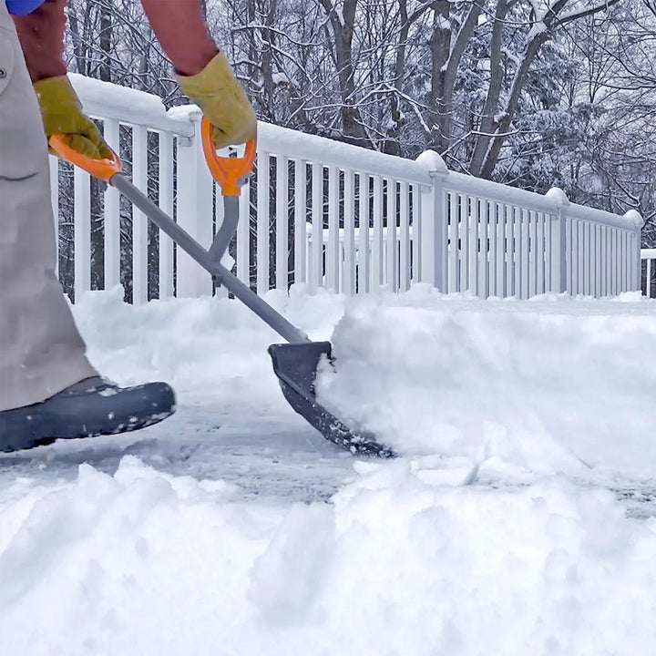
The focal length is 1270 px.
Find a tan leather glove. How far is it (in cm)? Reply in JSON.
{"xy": [221, 102], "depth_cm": 253.0}
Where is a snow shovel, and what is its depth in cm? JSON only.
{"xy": [298, 345], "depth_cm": 249.1}
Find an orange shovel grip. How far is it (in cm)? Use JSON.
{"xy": [227, 165], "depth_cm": 270.0}
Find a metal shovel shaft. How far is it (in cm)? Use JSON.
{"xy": [209, 262], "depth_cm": 275.9}
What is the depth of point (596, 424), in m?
2.44
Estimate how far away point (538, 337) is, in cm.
251.7
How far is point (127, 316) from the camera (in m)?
3.39
